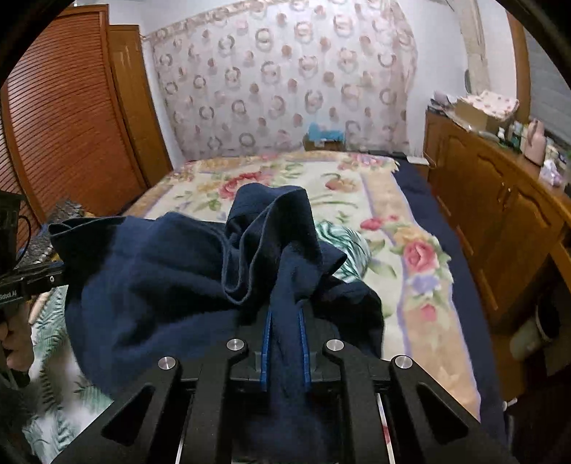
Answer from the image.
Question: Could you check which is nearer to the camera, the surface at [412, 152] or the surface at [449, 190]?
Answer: Closer: the surface at [449, 190]

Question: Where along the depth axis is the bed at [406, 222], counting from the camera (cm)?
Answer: Close to 69.0 cm.

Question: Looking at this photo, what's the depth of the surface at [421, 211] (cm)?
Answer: That's 73.7 cm.

